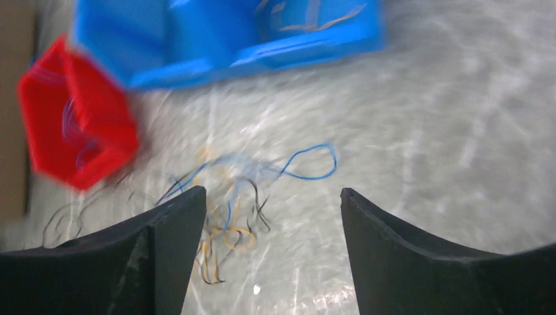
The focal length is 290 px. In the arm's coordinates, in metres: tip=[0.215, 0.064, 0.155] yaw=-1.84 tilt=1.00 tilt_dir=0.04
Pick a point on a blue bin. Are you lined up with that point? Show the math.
Blue bin: pixel (164, 44)
Spot straight below the gripper: (344, 183)
Error right in the picture ~ -0.243 m
Error up in the picture ~ 0.188 m
Picture right, in the arm's axes = (cos(yaw), sin(yaw)) = (cos(-1.84), sin(-1.84)) = (-0.266, -0.964)
Picture up, in the arm's axes = (-sin(yaw), cos(yaw)) = (0.964, -0.266)
Move = error right * picture right + error up * picture up = -0.243 * (-0.266, -0.964) + 0.188 * (0.964, -0.266) = (0.246, 0.184) m
Goal = tip + move = (0.215, 0.064) + (0.246, 0.184) = (0.461, 0.248) m
Length of the move = sqrt(0.246**2 + 0.184**2) = 0.307 m
Lined up (within 0.02 m)? 0.307 >= 0.02, so no
